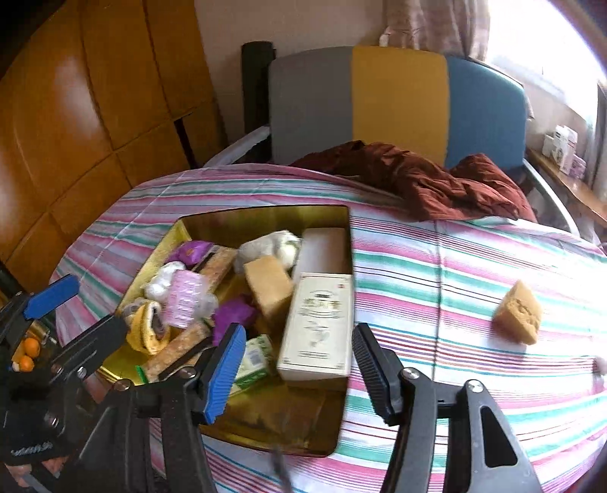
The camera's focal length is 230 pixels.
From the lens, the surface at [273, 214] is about 32.8 cm away.
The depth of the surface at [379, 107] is 70.2 cm.
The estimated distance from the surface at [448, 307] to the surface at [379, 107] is 81.7 cm.
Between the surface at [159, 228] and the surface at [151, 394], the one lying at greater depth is the surface at [159, 228].
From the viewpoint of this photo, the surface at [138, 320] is 21.8 cm away.
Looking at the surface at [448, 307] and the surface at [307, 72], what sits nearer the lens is the surface at [448, 307].
